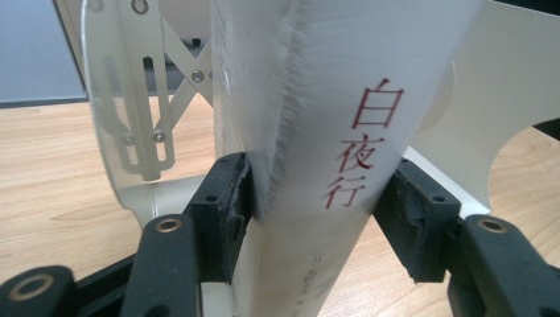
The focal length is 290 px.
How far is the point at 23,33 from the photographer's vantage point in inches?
44.35

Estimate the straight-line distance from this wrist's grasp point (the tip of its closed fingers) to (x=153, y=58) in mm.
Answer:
148

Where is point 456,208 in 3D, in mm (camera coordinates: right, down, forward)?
(44, 12, 71)

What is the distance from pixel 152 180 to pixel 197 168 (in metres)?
0.044

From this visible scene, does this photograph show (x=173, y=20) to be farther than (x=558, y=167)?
Yes

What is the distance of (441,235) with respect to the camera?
0.238ft

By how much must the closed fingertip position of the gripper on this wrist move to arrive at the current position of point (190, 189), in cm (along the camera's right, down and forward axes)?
(-9.0, 2.2, 14.6)

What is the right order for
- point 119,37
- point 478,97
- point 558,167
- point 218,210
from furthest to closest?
1. point 558,167
2. point 478,97
3. point 119,37
4. point 218,210

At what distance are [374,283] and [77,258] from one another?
0.216 m

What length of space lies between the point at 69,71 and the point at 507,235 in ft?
5.307

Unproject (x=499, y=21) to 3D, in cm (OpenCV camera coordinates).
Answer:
(19.4, -11.9, 24.8)

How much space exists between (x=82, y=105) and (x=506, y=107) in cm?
45.2

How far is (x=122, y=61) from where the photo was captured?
176mm

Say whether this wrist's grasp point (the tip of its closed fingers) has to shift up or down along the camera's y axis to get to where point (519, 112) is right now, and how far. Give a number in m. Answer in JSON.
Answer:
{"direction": "up", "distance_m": 0.046}

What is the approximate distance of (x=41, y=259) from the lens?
0.640ft

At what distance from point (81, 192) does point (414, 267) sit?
10.39 inches

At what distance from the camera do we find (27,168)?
0.254 m

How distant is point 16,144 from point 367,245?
343 mm

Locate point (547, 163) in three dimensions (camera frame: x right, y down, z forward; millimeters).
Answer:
(364, 7, 385)

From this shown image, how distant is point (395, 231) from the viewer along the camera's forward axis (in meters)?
0.085

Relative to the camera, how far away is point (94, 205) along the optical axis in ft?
0.768

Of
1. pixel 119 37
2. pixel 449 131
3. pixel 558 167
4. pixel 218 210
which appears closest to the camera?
pixel 218 210

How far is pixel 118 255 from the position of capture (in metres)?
0.205

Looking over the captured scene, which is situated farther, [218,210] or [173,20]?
[173,20]

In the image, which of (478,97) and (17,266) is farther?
(478,97)

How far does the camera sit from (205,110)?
0.368 metres

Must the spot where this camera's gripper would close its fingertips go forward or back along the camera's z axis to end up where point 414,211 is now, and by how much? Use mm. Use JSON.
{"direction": "back", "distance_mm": 36}
